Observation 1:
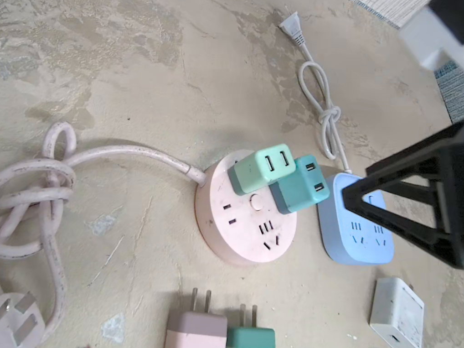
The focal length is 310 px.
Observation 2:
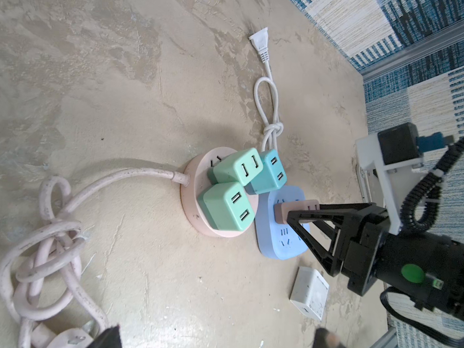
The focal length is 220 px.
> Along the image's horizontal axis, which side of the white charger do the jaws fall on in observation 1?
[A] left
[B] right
[A] left
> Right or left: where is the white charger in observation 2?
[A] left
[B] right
[B] right
